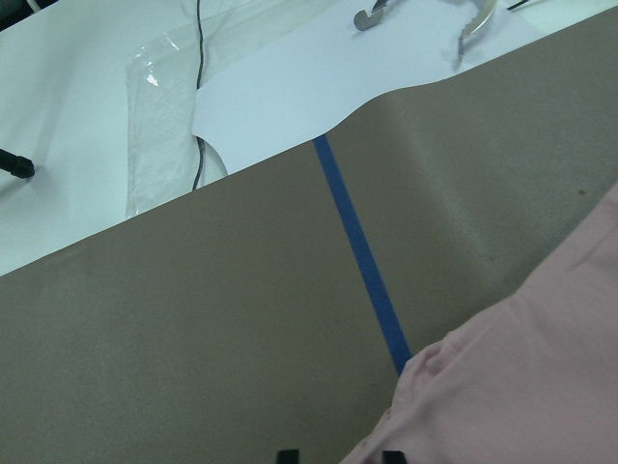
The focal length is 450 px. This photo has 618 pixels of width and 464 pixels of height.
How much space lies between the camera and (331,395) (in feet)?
0.76

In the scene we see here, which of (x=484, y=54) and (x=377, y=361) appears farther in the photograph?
(x=484, y=54)

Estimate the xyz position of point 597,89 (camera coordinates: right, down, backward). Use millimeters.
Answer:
(172, -87, -267)

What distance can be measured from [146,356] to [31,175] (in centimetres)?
43.6

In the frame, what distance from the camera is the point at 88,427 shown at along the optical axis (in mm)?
268

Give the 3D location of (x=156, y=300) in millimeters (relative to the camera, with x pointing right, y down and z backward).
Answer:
(-100, 43, -295)

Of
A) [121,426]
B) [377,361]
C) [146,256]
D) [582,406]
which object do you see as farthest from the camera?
[146,256]

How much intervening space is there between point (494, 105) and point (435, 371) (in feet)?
0.57

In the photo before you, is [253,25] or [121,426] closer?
[121,426]

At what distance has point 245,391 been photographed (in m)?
0.25

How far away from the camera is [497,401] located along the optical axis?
0.20 meters

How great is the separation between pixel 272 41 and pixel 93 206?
0.30 meters

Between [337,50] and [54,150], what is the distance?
15.57 inches

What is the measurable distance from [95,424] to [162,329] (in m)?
0.07

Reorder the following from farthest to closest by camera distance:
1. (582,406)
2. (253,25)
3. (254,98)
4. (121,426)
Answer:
(253,25) → (254,98) → (121,426) → (582,406)

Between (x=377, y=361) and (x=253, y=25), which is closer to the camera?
(x=377, y=361)

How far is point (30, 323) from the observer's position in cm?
32.1

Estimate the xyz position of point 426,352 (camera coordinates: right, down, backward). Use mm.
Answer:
(57, 57, -219)

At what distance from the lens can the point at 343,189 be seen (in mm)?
290

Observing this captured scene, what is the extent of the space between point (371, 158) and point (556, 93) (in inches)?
4.67

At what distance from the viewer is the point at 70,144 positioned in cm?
59.4

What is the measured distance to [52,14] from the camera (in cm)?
79.9

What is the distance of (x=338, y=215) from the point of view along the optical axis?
28.2cm
